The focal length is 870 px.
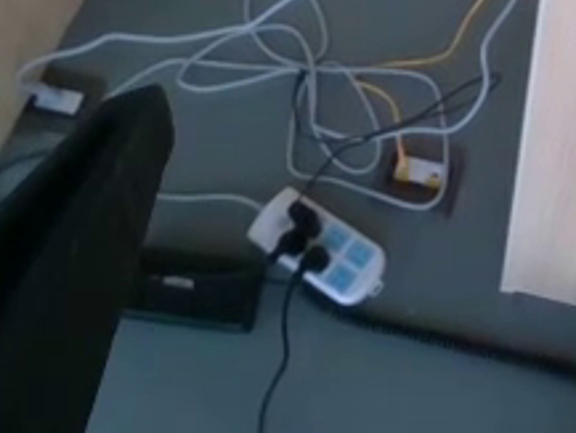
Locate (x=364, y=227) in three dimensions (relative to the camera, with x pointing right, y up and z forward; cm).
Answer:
(9.8, -1.1, 109.0)

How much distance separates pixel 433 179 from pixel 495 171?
0.080 metres

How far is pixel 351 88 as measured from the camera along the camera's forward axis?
1.151 meters

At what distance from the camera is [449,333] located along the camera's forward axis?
3.365ft

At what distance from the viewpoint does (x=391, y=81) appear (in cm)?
114.6

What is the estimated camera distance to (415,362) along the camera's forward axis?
3.344 feet

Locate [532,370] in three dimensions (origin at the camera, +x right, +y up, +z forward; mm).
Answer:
(281, -177, 994)

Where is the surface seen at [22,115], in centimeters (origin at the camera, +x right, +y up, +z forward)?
(-33.6, 13.5, 121.8)

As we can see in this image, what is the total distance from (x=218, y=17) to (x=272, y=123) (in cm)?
18.3

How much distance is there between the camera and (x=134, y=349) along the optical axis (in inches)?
42.76

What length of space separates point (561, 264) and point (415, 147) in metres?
0.303

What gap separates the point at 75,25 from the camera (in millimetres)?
1252

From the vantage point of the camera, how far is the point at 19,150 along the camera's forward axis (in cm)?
120.4

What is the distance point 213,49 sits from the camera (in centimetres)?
120.4

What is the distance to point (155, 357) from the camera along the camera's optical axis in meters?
1.071
